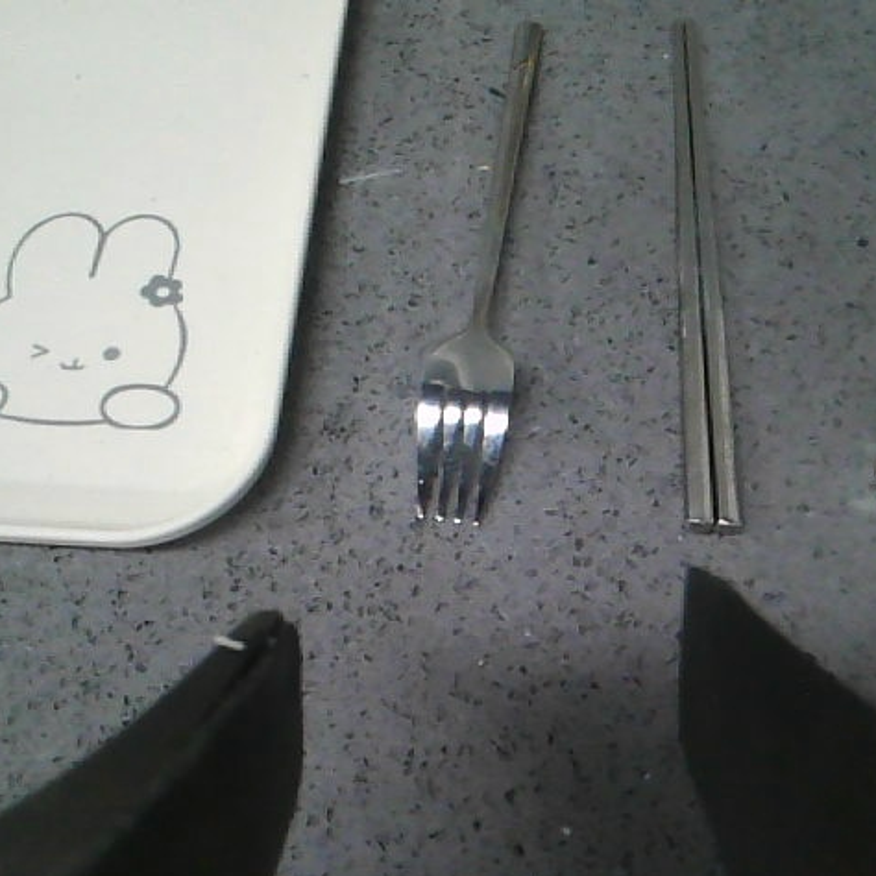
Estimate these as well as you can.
Break down the path from the hand to the fork handle located at [527, 37] into its three gripper-frame parts. Give it in inches. Positive means right and down and forward.
Answer: (0.5, -3.3, 9.5)
Break down the path from the hand to the white plate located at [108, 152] into its three gripper-frame parts. Give it in inches. Positive means right and down and forward.
Answer: (-4.7, -1.9, 7.8)
